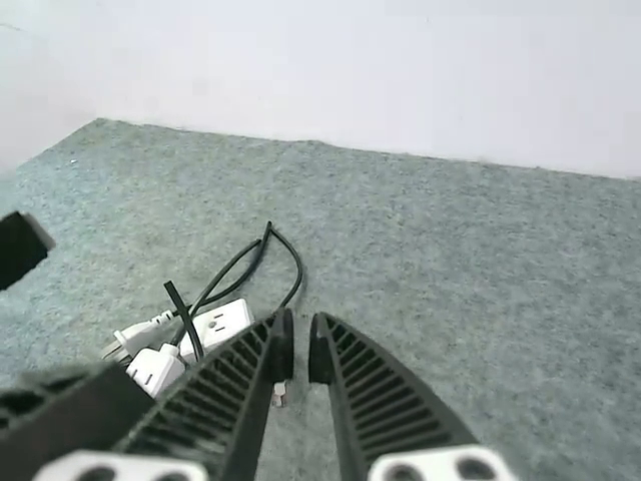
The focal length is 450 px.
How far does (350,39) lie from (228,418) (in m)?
0.397

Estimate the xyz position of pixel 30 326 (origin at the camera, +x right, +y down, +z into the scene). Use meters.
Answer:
(-0.236, 0.067, 0.357)

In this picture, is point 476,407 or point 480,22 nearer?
point 476,407

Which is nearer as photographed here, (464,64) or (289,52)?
(464,64)

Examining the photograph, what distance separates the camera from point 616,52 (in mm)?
320

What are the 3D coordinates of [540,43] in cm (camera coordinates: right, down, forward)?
(15.8, -14.9, 34.2)

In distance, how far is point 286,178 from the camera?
0.481 meters

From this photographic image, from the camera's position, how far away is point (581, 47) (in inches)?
12.98

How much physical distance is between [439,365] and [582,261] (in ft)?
0.447

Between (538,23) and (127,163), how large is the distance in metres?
0.471

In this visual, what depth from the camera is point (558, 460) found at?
22.4 centimetres

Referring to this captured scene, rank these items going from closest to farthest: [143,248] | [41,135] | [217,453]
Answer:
1. [217,453]
2. [143,248]
3. [41,135]

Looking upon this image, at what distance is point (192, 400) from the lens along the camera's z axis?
92mm

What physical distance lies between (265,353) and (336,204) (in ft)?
1.063

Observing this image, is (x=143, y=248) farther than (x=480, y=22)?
Yes

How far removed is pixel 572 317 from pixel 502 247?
7.8cm

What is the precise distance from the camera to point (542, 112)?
0.374 meters

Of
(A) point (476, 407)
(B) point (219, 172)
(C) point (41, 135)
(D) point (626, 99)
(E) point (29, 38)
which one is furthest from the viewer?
(C) point (41, 135)

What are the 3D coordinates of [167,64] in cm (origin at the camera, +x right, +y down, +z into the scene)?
(-19.7, -21.4, 55.1)

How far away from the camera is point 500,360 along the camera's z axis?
0.270 meters

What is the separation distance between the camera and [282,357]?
0.398ft

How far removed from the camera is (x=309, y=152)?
1.685 ft

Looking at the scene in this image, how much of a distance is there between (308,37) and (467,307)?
0.969 ft
